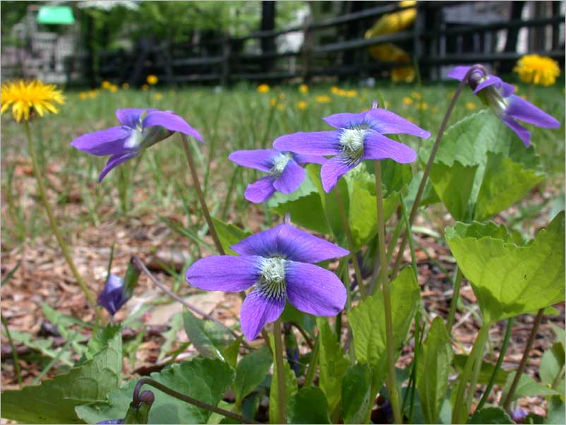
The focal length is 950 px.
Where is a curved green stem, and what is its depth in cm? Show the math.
Pixel: (386, 296)
Edge pixels: (375, 161), (396, 421)
Apparent size = √((396 - 375)² + (421 - 161)²) = 261 px
Physical size ≈ 5.0 cm
Depth = focal length · physical size / apparent size = 950 · 5.0 / 261 = 18.2 cm
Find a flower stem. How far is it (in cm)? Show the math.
Pixel: (429, 164)
Edge pixels: (391, 276), (471, 66)
Apparent size = √((471 - 391)² + (276 - 66)²) = 225 px
Physical size ≈ 4.9 cm
Depth = focal length · physical size / apparent size = 950 · 4.9 / 225 = 20.7 cm
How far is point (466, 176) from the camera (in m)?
0.22
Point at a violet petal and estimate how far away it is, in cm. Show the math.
Pixel: (224, 273)
Edge pixels: (185, 276), (260, 270)
Apparent size = √((260 - 185)² + (276 - 270)²) = 75 px
Physical size ≈ 1.4 cm
Depth = focal length · physical size / apparent size = 950 · 1.4 / 75 = 17.7 cm
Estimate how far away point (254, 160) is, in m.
0.21
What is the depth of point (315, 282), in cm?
16.9
